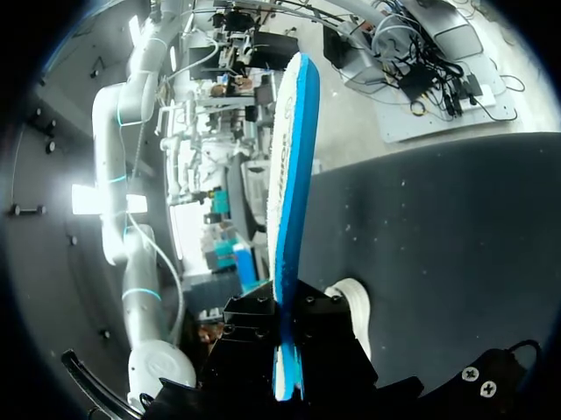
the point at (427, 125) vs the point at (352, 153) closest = point at (427, 125)
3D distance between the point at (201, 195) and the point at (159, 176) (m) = 3.793
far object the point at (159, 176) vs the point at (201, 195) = point at (159, 176)
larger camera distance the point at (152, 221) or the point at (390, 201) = point at (152, 221)
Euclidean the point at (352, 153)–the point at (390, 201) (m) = 1.097
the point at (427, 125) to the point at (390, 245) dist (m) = 0.768
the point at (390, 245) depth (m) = 0.235
